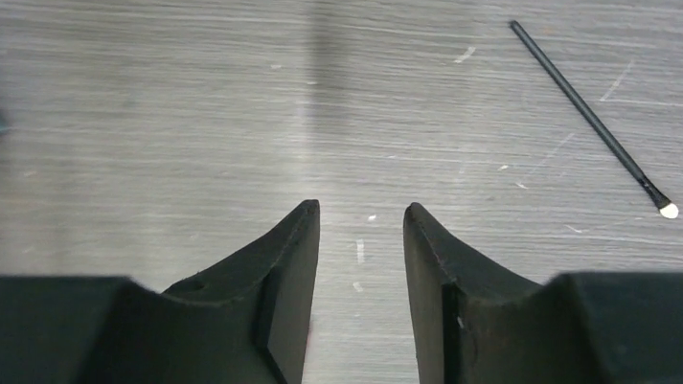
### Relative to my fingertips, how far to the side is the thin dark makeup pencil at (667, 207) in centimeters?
19.6 cm right.

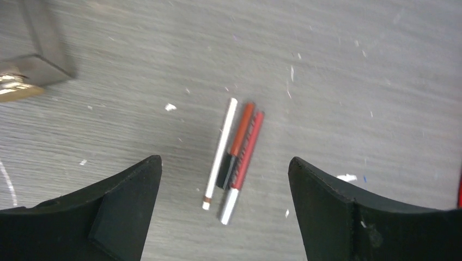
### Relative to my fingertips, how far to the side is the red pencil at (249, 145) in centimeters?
2.7 cm right.

